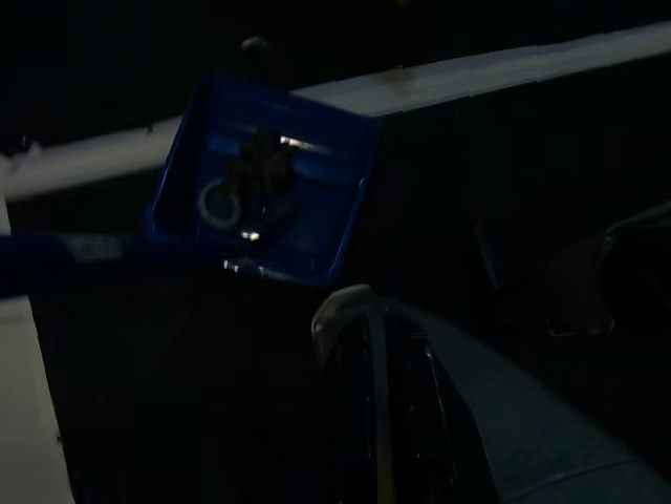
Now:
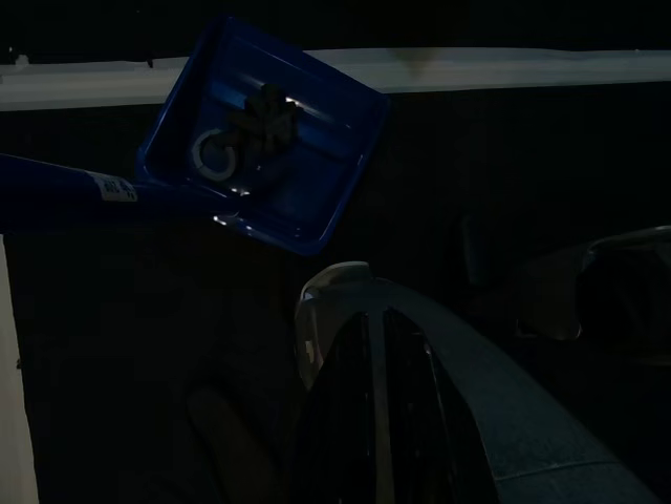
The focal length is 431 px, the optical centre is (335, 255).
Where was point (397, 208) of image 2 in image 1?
[407, 226]
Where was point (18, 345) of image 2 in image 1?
[59, 419]
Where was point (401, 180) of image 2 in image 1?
[405, 198]
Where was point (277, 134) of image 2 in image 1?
[275, 174]
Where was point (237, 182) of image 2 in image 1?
[246, 226]
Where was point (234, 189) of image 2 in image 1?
[244, 234]
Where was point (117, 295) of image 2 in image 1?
[147, 355]
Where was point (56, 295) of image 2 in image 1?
[89, 364]
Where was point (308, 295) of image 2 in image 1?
[318, 327]
